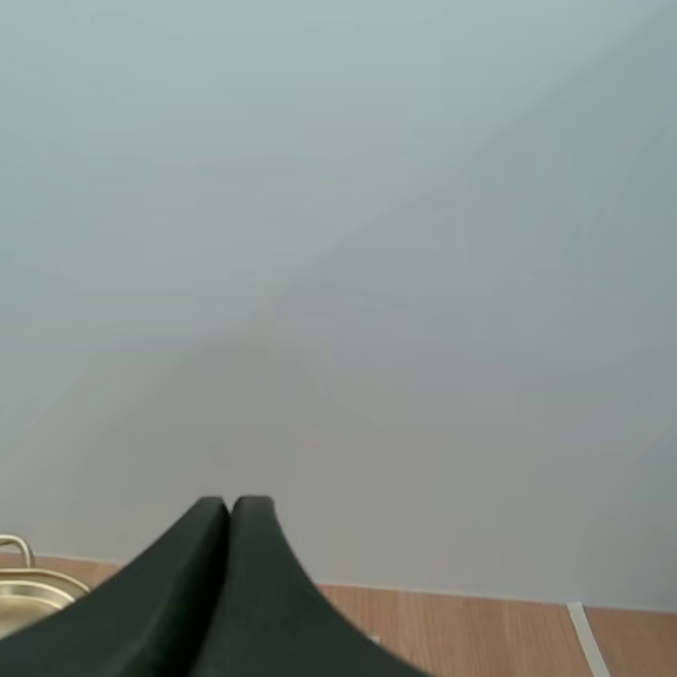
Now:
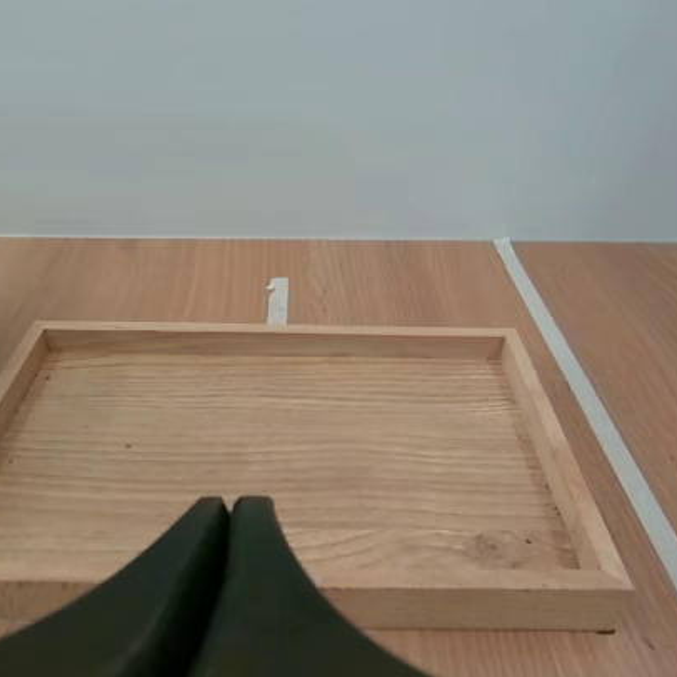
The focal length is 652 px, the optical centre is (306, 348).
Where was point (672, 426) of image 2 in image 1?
out of view
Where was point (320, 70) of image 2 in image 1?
[413, 463]
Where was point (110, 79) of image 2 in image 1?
[244, 459]
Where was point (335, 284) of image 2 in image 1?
[421, 649]
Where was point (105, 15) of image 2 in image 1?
[247, 417]
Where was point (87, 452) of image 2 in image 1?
out of view
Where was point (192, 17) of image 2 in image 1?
[313, 421]
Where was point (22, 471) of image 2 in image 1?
out of view
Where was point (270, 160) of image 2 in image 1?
[368, 527]
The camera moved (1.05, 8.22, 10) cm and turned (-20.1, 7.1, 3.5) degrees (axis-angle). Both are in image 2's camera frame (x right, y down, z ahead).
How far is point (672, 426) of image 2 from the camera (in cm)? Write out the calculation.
Same point in image 1: out of view, so can't triangulate
Depth by eye ≈ 31.8 cm
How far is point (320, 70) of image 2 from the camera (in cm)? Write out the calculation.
Same point in image 1: (413, 463)
Lens distortion: small
With the camera's turn undone = (413, 463) rotated by (20.1, -7.1, -3.5) degrees = (330, 228)
Parallax in y = 228 - 70 = 158 px
Pixels from centre = 228 - 348 = -120 px
Depth = (focal length × move down - pixels from centre × move ahead) / parallax = (652 × 8.22 - (-120) × 10) / 158 = (5359.44 - (-1200)) / 158 = 6559.44 / 158 = 41.5 cm
